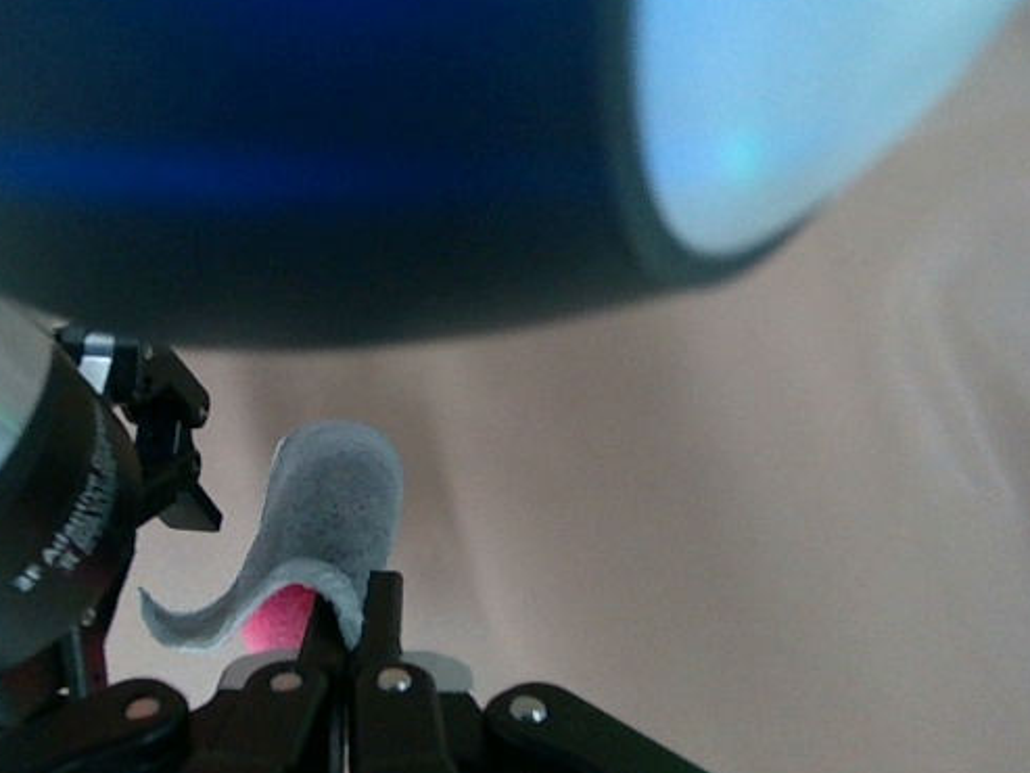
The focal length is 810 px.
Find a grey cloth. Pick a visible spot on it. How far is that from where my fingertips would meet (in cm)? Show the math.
Where the fingertips would meet: pixel (358, 618), depth ≈ 16.4 cm
Grey cloth: pixel (326, 533), depth ≈ 16.5 cm
Ahead = object depth - fingertip depth = 16.5 - 16.4 = 0.1 cm
Right of the fingertips ≈ -0.7 cm
Down from the fingertips ≈ -1.7 cm
Straight-line distance = √(ahead² + right² + down²) = √(0.1² + (-0.7)² + (-1.7)²) = 1.8 cm
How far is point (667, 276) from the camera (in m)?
0.160
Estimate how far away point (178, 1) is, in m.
0.093
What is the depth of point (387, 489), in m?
0.183
